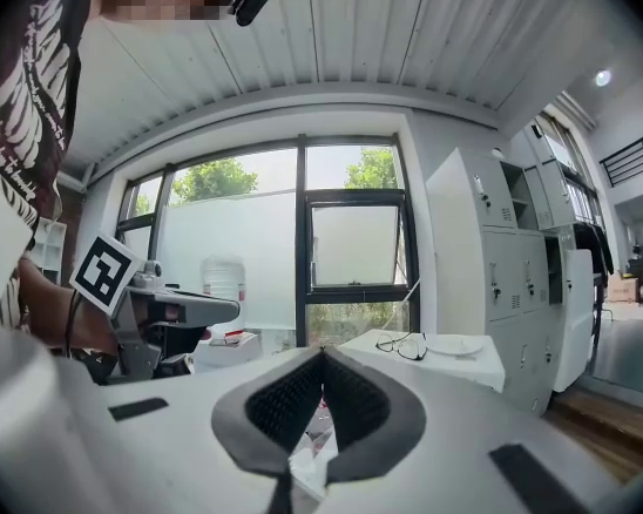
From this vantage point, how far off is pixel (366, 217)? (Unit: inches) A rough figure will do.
About 60 in

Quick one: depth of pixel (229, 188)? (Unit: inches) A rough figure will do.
About 63 in

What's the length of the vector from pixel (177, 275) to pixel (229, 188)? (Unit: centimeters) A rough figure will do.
About 102 cm

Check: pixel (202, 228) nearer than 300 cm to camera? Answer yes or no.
Yes

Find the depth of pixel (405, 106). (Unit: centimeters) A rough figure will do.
About 124 cm

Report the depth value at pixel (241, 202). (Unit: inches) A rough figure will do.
About 60 in

